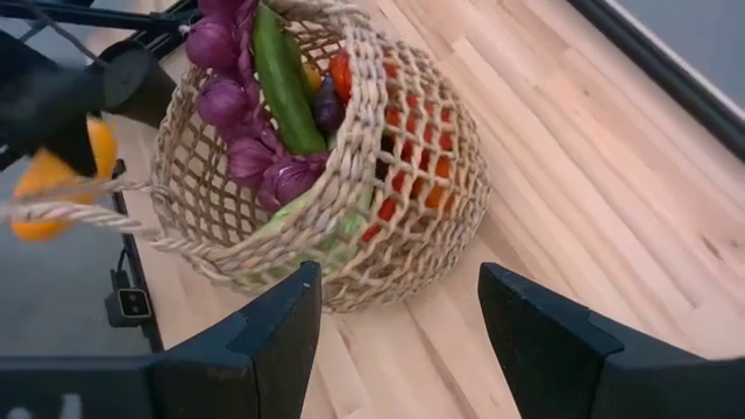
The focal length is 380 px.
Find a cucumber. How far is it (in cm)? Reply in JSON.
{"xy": [281, 82], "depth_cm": 37.4}
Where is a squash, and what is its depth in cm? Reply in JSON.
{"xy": [48, 172], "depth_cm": 30.9}
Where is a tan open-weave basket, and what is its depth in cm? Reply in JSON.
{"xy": [376, 271], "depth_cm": 31.7}
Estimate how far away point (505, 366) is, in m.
0.09
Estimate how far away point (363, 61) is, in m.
0.30
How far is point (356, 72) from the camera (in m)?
0.29
